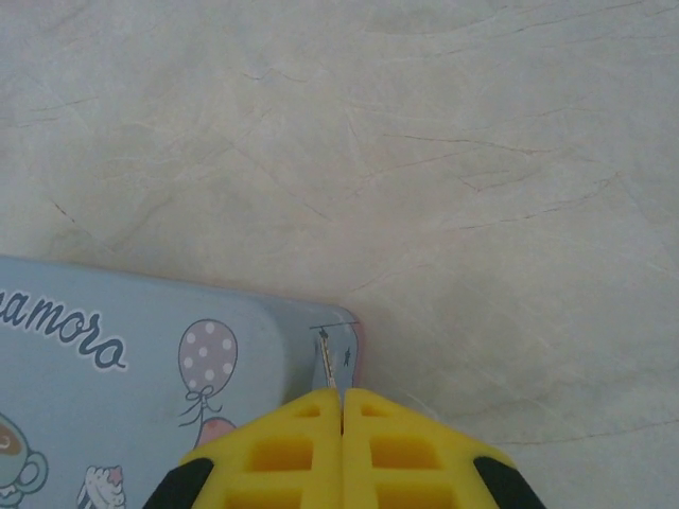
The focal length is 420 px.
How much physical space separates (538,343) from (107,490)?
0.433ft

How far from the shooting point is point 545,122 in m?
0.148

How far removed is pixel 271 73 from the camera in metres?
0.186

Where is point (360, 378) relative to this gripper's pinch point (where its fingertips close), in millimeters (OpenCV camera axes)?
(8, 11, 63)

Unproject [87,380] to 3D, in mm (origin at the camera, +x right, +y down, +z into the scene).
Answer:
(-59, 30, 99)

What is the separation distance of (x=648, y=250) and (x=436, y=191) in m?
0.072

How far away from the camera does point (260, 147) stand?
183mm

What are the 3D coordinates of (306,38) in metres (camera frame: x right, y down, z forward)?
(-0.013, -0.096, 0.182)

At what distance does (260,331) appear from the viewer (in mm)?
88

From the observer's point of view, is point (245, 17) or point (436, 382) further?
point (245, 17)

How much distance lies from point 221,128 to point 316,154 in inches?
1.96

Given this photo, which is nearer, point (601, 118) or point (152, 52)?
point (601, 118)

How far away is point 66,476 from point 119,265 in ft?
0.390

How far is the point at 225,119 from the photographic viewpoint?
190 mm

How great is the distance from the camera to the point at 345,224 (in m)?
0.167

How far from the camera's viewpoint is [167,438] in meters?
0.090

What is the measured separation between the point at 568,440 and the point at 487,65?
136mm

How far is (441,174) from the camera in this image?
0.158m

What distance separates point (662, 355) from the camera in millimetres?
130

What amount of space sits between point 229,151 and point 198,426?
131 millimetres

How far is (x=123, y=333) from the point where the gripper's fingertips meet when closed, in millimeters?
54

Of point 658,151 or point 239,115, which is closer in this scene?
point 658,151

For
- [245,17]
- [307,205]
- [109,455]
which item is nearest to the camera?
[109,455]

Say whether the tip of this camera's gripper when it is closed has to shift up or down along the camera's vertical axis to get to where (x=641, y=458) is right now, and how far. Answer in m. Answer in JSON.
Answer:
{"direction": "down", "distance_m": 0.028}

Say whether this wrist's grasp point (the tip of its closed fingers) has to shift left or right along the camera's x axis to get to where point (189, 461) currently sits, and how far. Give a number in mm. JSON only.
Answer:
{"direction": "left", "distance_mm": 24}

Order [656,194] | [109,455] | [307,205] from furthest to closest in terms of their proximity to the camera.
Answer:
[307,205] > [656,194] > [109,455]

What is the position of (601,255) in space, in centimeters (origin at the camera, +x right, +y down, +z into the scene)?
(8.9, 0.0, 13.8)
